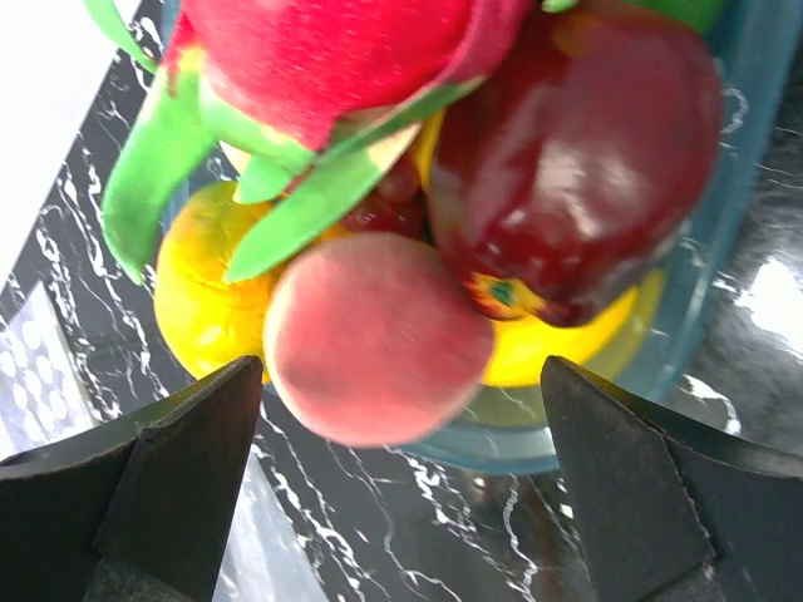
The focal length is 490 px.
**Question:** How far are the pincers' tips from the pink-orange peach?
**Answer:** 1.2 cm.

**Question:** From the tips of the fingers, how far is it to the red fruit located at (340, 52)?
**Answer:** 8.7 cm.

**Question:** What is the remaining forward travel for the fingers to reach the yellow-orange fruit located at (207, 302)?
**Answer:** 3.4 cm.

**Question:** Say how far the tool tip is from the dark red apple.
**Answer:** 7.6 cm.

